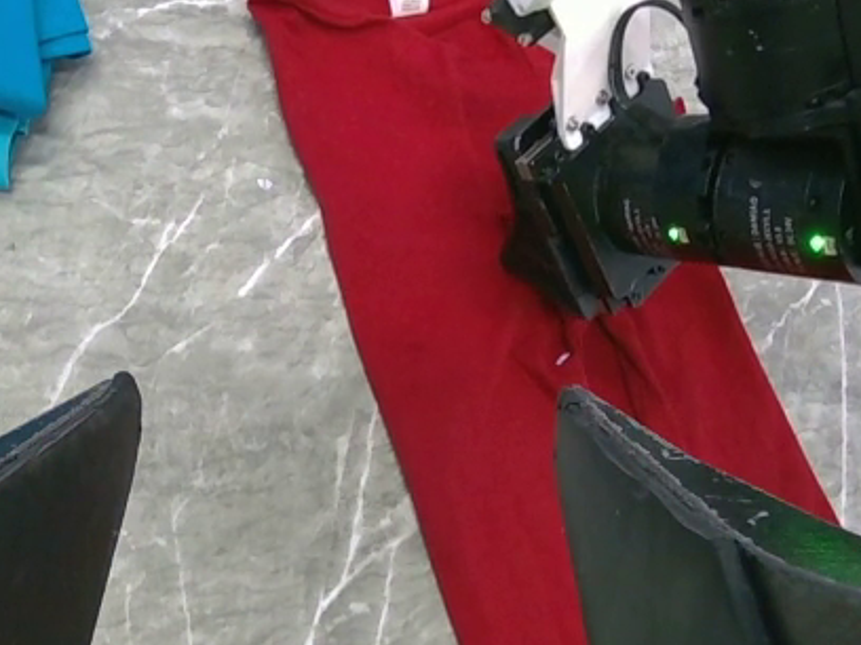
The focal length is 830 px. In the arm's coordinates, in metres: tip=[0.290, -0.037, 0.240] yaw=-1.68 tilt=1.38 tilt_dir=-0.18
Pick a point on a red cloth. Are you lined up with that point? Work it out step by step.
Red cloth: at (395, 104)
Where the gripper would land if lowered straight down: (176, 586)
Gap right in the image: about 0.086 m
Gap up in the image: about 0.267 m
Image right, in the arm's axes = (cos(yaw), sin(yaw)) = (cos(-1.68), sin(-1.68)) = (-0.109, -0.994)
Image up, in the arm's axes = (-sin(yaw), cos(yaw)) = (0.994, -0.109)
Move = gap right * image right + gap up * image up = 0.086 * (-0.109, -0.994) + 0.267 * (0.994, -0.109) = (0.256, -0.115) m
Goal = tip + move = (0.290, -0.037) + (0.256, -0.115) = (0.546, -0.152) m
Distance to move = sqrt(0.256^2 + (-0.115)^2) = 0.281 m
Lined up (within 0.02 m)? 0.281 >= 0.02, so no
